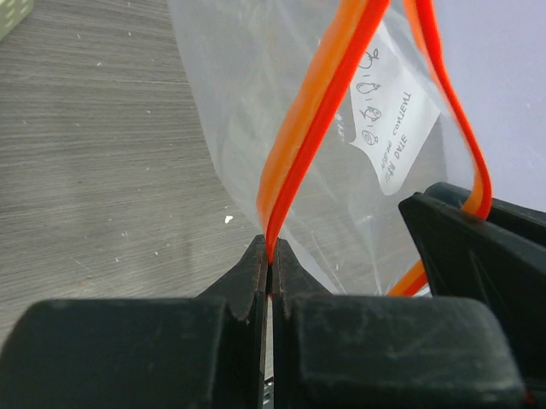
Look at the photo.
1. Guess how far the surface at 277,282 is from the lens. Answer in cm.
Roughly 9.3cm.
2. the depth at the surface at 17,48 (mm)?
I'd say 250mm.
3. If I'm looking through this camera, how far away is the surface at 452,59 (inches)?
26.6in.
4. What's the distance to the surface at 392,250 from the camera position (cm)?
53.2cm.
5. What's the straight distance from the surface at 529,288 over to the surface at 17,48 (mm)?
My estimate is 346mm.
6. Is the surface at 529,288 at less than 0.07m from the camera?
no
